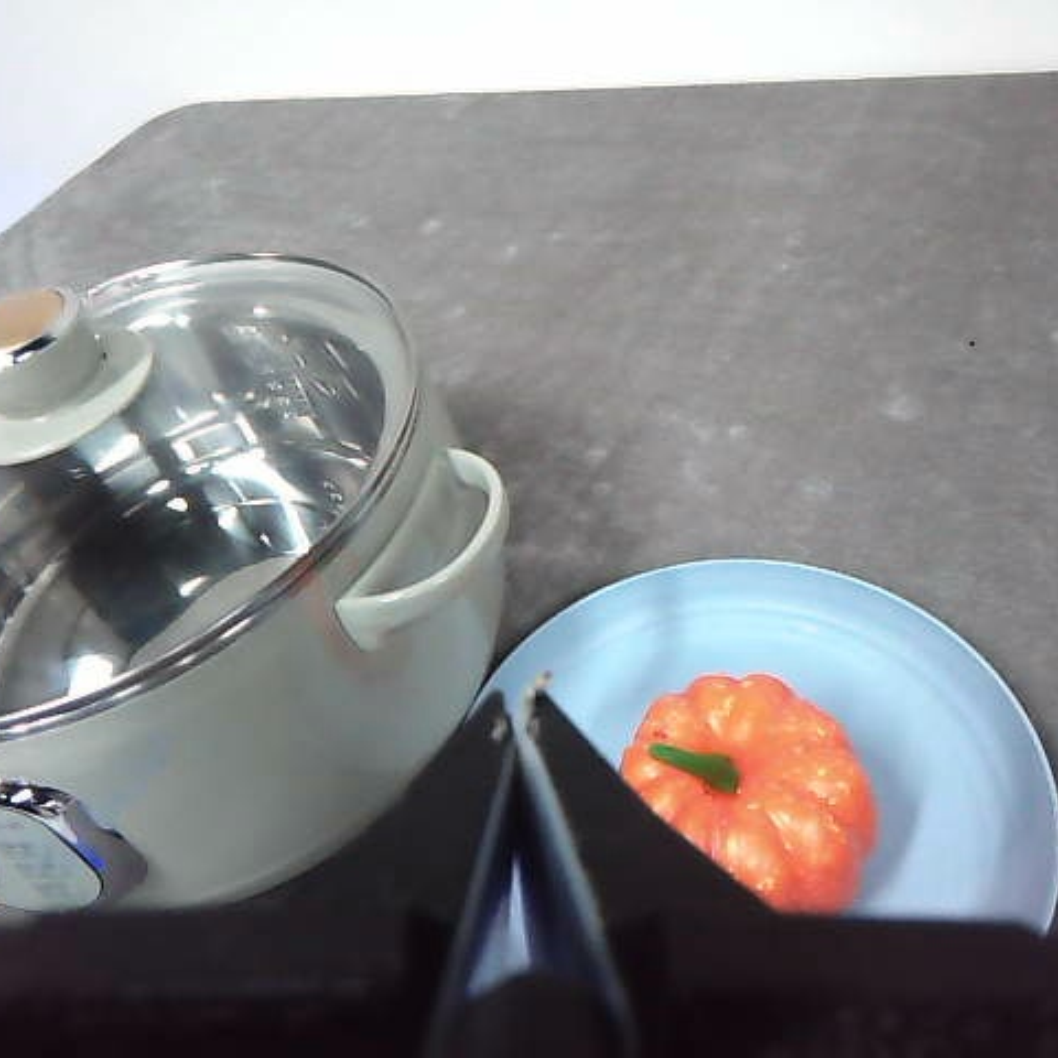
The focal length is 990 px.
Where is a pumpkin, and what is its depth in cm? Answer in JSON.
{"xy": [737, 761], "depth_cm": 30.5}
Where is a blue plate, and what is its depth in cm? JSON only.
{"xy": [944, 737], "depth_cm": 34.8}
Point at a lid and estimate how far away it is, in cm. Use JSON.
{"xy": [131, 457], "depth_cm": 44.4}
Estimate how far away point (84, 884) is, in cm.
31.4
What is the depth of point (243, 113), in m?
0.949
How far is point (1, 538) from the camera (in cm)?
40.4
